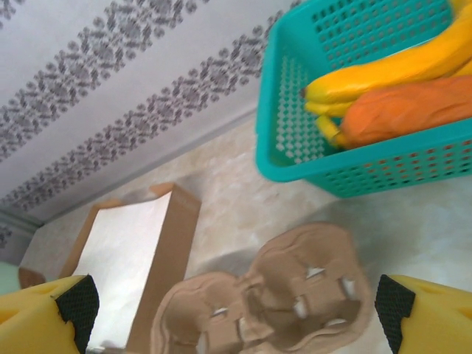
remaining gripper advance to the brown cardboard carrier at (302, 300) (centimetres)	12.6
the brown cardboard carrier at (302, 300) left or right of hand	right
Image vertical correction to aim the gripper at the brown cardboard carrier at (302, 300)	down
